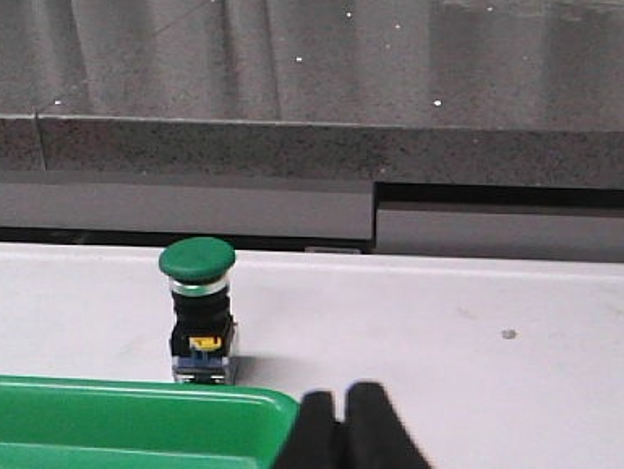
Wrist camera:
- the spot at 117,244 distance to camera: 589 millimeters
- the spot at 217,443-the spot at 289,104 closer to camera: the spot at 217,443
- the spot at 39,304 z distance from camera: 511 millimeters
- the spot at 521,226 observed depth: 540 millimeters
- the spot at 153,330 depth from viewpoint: 480 millimeters
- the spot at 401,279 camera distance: 524 millimeters
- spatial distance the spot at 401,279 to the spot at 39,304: 231 millimeters
